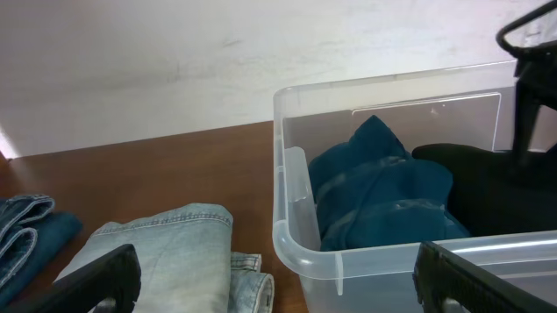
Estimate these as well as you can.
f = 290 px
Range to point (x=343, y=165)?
Maybe 31.8 cm.
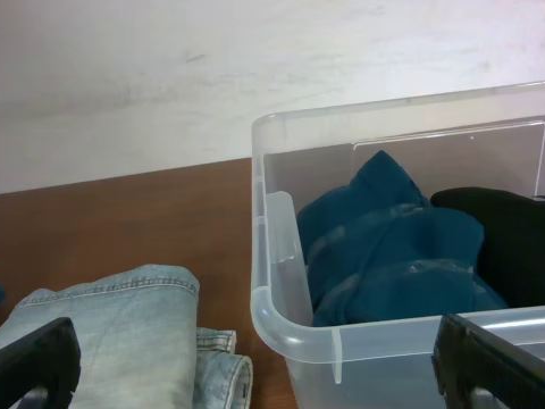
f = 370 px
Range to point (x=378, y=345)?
Maybe 13.3 cm.
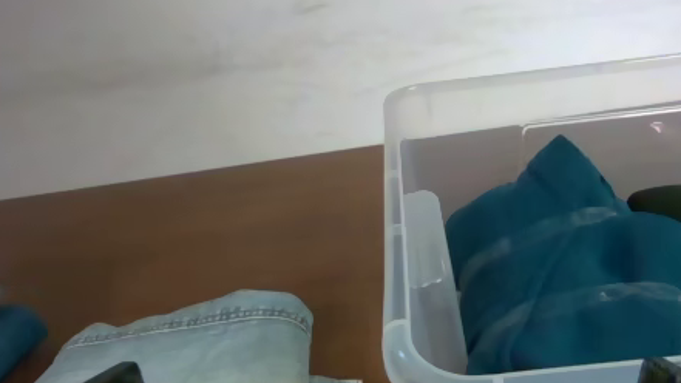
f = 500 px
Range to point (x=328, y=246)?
Maybe 44.8 cm.
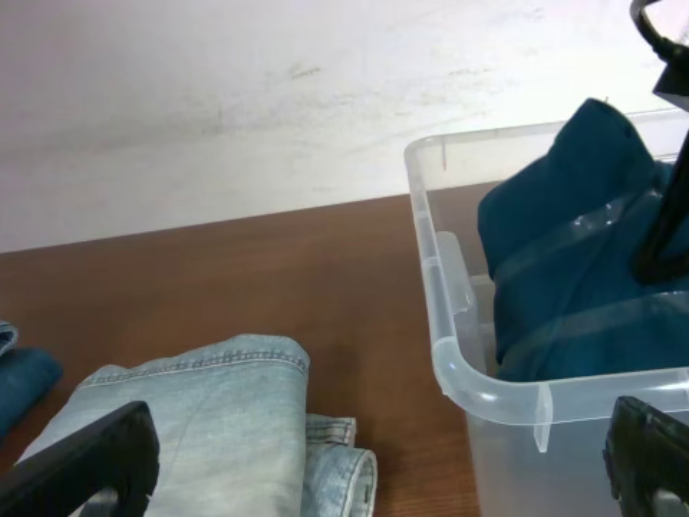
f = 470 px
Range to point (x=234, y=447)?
Maybe 26.1 cm.
